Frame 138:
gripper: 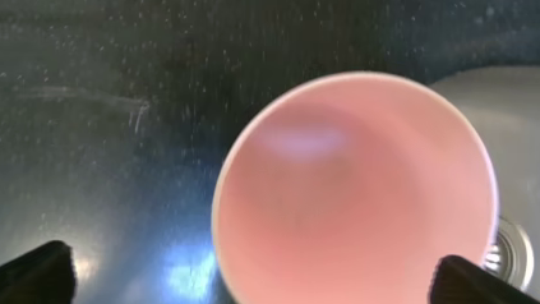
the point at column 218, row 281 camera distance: 19.4 cm.
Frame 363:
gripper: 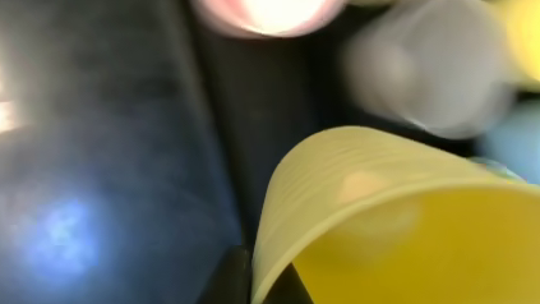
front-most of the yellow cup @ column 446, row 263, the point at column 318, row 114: The yellow cup @ column 446, row 263.
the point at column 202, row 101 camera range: 28.1 cm.
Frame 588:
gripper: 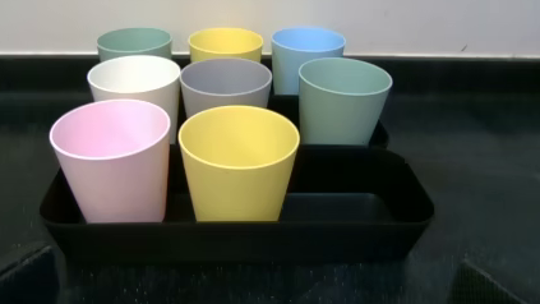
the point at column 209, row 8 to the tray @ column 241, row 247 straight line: 27.9 cm.
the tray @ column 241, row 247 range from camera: 27.5 cm.
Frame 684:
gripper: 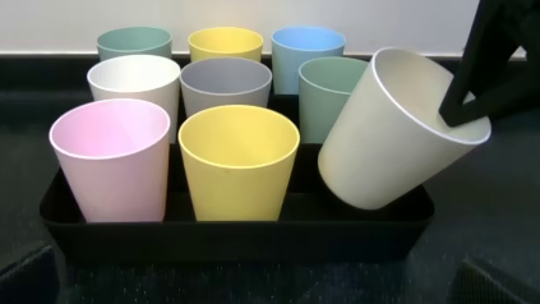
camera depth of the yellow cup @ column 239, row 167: 23.4 cm.
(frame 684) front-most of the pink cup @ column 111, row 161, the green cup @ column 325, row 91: The pink cup.
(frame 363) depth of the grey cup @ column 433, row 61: 24.0 cm.
